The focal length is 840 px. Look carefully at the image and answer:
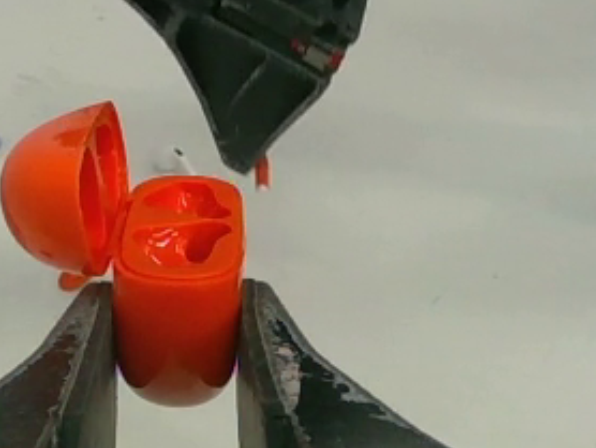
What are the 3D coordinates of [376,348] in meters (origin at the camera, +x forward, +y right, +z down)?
(0.429, 0.038, 0.062)

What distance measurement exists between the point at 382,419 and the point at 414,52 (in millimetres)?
553

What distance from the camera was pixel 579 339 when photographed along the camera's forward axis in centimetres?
43.2

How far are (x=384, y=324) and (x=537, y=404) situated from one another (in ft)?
0.27

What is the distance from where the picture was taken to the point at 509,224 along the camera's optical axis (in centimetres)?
49.2

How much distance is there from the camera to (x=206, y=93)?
340 mm

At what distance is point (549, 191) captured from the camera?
509mm

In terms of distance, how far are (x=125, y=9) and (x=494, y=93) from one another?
30.6 cm

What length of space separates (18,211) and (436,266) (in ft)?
1.20

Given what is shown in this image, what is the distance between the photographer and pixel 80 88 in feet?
1.97

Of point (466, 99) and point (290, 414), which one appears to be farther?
point (466, 99)

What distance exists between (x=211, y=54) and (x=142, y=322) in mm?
214

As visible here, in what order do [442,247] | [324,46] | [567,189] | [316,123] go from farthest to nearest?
[316,123]
[567,189]
[442,247]
[324,46]

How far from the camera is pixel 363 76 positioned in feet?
1.97

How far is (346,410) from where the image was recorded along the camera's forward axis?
0.09 m

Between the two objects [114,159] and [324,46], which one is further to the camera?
[324,46]

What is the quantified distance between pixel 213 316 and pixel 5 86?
540mm

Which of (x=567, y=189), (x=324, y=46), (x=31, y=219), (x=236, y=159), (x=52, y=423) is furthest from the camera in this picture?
(x=567, y=189)

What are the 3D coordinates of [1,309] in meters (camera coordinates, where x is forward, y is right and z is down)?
(0.450, -0.165, 0.048)

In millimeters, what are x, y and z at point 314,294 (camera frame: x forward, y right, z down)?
(455, 7, 38)

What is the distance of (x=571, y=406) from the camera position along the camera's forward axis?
1.330 feet

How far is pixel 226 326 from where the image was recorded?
0.13 m

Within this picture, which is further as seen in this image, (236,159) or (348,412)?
(236,159)
